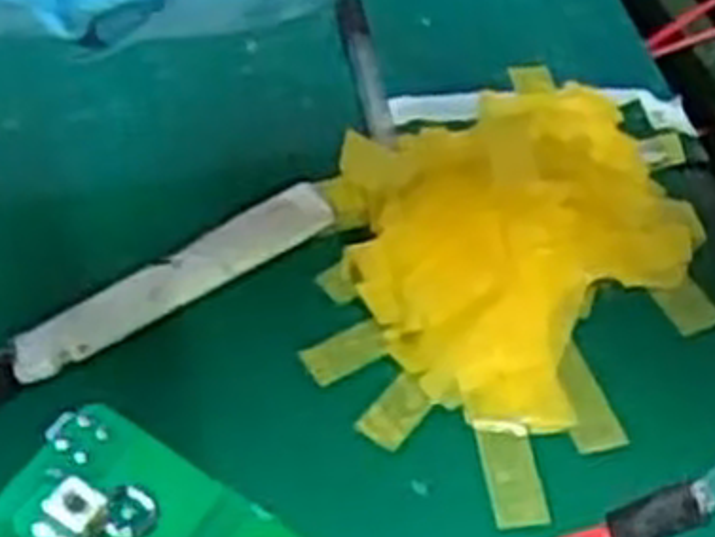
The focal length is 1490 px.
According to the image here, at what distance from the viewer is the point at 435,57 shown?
1.986ft

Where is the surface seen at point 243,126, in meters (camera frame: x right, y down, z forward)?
(-0.041, -0.052, 0.553)

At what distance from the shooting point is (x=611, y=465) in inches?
16.88

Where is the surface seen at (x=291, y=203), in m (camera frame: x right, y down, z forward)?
(-0.021, -0.021, 0.501)

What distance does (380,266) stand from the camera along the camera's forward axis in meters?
0.473

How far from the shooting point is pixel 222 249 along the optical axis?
487 millimetres

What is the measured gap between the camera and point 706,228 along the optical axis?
49.2 centimetres

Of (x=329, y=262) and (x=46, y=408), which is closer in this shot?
(x=46, y=408)

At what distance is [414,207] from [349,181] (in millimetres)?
29

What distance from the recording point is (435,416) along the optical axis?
17.45 inches

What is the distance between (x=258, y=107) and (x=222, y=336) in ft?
0.373

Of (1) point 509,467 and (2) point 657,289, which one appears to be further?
(2) point 657,289

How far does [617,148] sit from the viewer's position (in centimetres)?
51.8

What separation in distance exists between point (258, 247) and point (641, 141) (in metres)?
0.141

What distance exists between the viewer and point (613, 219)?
0.492 metres

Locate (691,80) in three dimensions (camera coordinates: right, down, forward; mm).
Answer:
(193, -109, 844)

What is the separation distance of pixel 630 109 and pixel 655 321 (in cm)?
10.0

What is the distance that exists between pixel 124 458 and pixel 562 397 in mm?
157

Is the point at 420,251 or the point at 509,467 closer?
the point at 509,467

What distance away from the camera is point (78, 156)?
536mm

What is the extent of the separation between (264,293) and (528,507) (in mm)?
119
